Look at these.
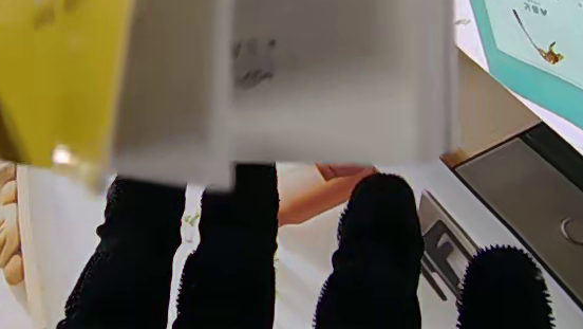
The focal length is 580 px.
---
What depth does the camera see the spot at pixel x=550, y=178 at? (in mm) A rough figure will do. 598 millimeters
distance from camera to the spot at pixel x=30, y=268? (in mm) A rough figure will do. 727 millimeters
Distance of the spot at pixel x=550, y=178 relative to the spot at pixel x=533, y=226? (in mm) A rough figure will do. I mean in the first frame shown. 57 millimeters
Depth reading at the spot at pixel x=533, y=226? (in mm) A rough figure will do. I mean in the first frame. 575 millimeters
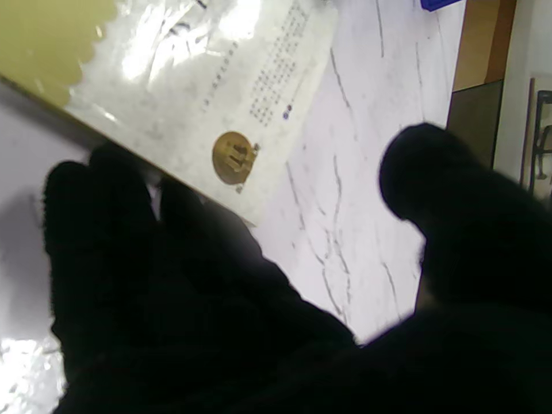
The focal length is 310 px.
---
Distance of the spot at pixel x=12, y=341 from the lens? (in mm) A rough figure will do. 91 millimeters
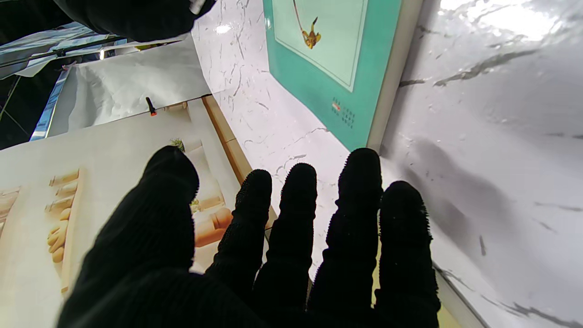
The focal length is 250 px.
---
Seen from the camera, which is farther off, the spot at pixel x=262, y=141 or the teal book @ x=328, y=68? the spot at pixel x=262, y=141
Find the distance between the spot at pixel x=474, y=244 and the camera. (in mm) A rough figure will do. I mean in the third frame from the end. 580 millimeters
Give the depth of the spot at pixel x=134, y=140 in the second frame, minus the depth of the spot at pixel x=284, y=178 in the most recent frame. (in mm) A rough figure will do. -244 millimeters
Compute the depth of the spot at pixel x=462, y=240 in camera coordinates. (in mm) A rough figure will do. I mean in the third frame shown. 112 millimeters
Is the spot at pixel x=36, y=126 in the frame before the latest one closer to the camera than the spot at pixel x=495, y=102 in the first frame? yes
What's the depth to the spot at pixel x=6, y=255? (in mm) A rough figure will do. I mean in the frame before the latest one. 90 millimeters
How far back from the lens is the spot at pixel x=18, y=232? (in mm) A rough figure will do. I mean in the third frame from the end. 775 millimeters
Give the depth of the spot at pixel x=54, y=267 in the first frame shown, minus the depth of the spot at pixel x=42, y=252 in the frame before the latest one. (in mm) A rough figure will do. 619 millimeters
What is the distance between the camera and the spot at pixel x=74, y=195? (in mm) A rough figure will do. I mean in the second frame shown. 85 millimeters
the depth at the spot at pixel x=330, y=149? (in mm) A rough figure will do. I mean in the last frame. 198 millimeters
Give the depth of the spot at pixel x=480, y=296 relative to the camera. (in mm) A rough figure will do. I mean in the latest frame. 113 millimeters
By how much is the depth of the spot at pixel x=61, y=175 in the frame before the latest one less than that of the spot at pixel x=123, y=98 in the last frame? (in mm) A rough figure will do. 1983 millimeters
